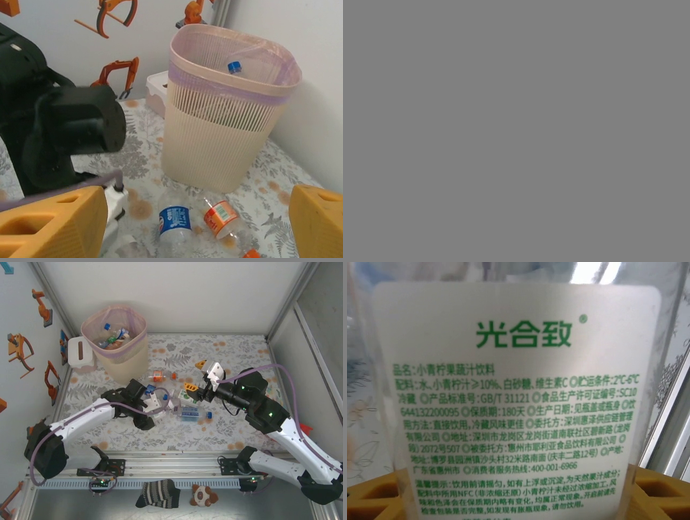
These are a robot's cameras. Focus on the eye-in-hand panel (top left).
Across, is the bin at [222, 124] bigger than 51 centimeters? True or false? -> false
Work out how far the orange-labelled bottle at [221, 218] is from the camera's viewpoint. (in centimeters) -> It's 47.5 centimeters away.
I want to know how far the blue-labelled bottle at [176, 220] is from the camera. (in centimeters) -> About 45.2 centimeters from the camera.
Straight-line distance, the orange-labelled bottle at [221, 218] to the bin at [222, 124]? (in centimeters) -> The distance is about 17.2 centimeters.
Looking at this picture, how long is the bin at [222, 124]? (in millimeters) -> That's around 375 millimeters.
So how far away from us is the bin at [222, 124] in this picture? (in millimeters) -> About 485 millimeters from the camera.
